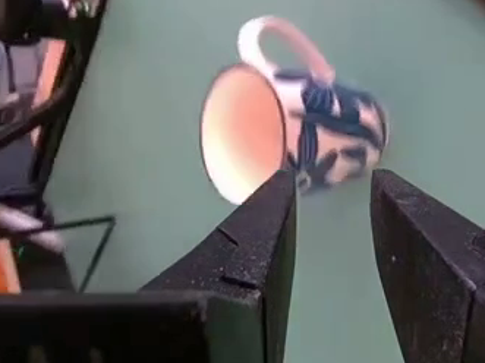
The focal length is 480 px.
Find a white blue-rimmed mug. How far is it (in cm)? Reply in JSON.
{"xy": [286, 119], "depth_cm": 25.7}
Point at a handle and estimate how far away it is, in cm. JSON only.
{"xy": [257, 30], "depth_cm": 29.6}
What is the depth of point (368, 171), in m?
0.351
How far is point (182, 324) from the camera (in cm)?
3.5
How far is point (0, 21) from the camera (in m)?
0.596
